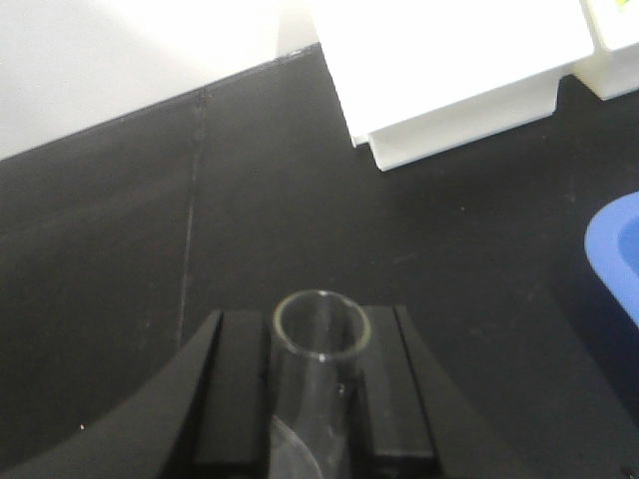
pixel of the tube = 313,418
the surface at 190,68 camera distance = 57.7 cm
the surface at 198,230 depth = 39.5 cm
